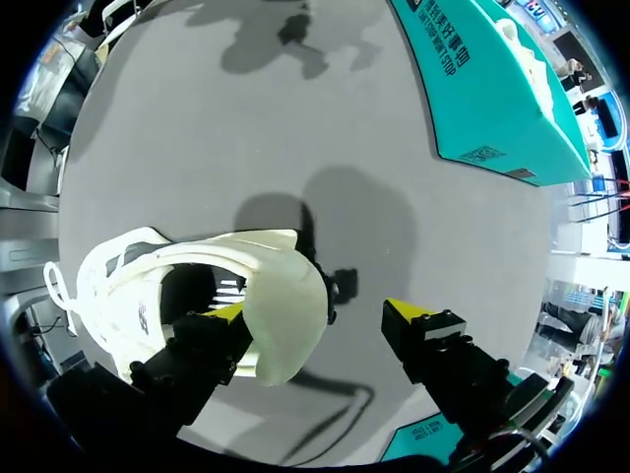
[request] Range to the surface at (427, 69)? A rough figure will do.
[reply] The camera is 18 cm from the surface at (427, 69).
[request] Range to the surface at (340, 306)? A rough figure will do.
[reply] The camera is 19 cm from the surface at (340, 306).
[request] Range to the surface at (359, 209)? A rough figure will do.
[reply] The camera is 19 cm from the surface at (359, 209).
